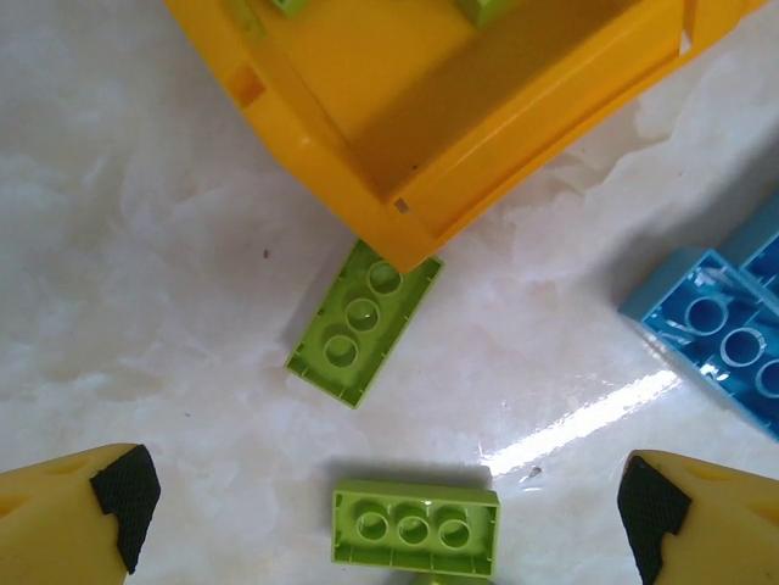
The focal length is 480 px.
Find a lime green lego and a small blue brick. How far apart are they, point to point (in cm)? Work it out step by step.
Lime green lego: pixel (371, 301), depth: about 17.4 cm
Small blue brick: pixel (710, 313), depth: about 15.6 cm
Gap across the image: about 11.1 cm
Depth gap = 17.4 - 15.6 = 1.8 cm
Distance = sqrt(gap across the image^2 + depth gap^2) = sqrt(11.1^2 + 1.8^2) = 11.2 cm
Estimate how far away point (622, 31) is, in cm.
12.2
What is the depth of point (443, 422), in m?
0.190
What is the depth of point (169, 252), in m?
0.190
